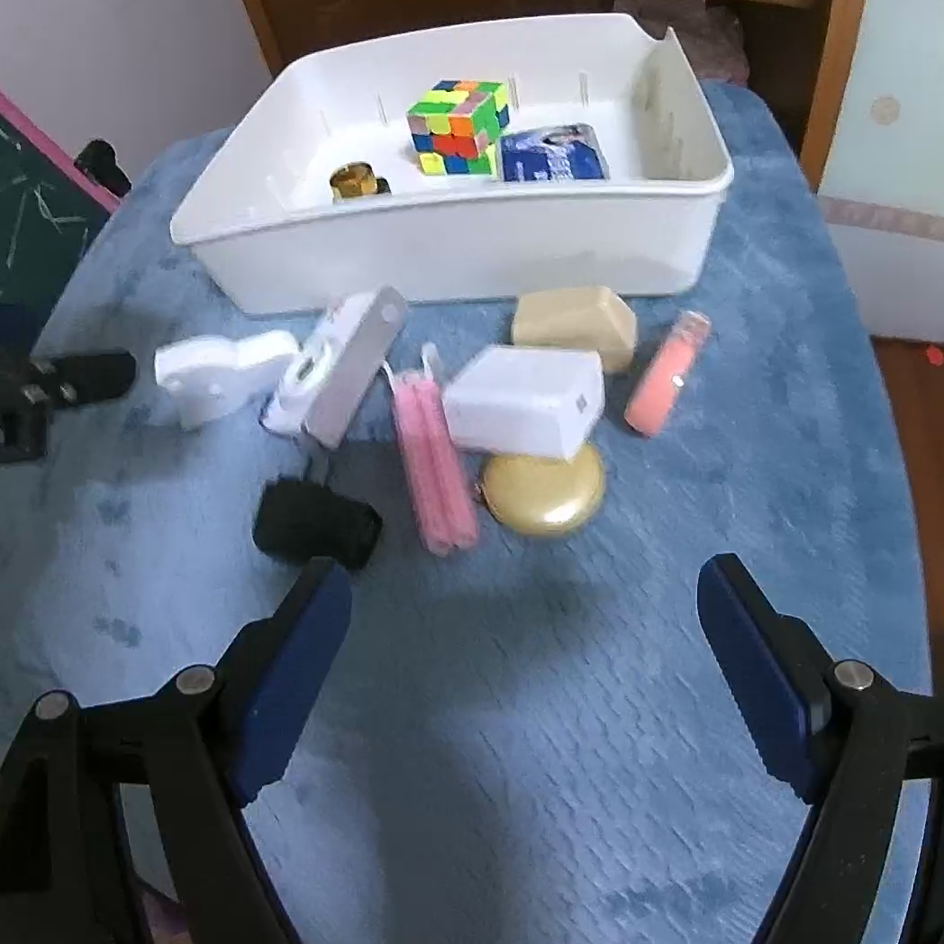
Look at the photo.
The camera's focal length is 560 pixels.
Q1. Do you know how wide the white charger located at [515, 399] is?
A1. 7.0 centimetres

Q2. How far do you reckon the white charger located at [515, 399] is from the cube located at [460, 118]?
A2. 22.6 centimetres

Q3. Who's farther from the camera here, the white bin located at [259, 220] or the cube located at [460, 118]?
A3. the cube

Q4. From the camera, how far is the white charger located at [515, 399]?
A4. 22.5 centimetres

